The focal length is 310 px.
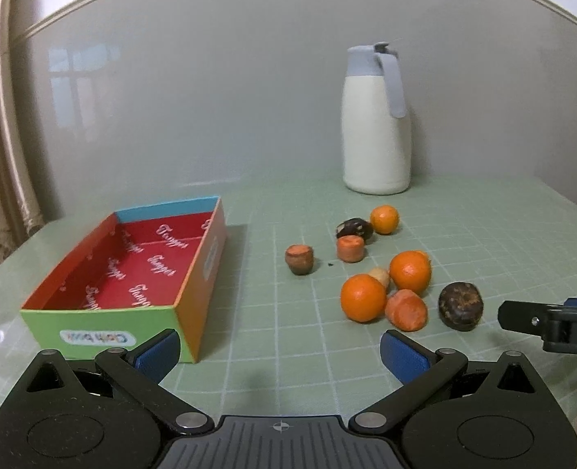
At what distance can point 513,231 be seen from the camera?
15.19 inches

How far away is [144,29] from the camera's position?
1.618 feet

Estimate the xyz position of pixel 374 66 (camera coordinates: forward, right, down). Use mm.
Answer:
(432, 141, -277)

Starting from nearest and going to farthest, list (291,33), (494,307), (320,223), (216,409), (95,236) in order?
(216,409), (494,307), (95,236), (320,223), (291,33)

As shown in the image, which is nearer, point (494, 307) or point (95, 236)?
point (494, 307)

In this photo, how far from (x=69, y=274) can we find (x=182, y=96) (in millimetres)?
436

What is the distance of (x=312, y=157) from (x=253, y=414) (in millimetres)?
528

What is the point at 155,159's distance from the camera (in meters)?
0.605

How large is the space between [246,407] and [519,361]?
15.6cm

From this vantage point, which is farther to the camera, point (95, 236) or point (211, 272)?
point (95, 236)

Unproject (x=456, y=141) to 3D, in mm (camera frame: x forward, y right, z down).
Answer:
(596, 378, -216)

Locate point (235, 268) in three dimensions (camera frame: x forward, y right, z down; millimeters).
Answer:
(335, -58, 37)

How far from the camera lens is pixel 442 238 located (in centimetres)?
37.8

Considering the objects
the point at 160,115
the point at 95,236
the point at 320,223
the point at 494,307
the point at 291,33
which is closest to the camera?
the point at 494,307

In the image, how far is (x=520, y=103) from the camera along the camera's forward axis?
0.550 metres

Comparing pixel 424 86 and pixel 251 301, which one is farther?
pixel 424 86

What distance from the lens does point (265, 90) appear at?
0.560 meters

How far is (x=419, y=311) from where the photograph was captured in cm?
22.0

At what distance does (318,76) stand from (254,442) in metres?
0.617

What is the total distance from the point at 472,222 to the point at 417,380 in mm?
443

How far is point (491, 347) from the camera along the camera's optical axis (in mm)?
189

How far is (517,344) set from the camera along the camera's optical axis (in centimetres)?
18.5

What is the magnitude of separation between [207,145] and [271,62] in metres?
0.215
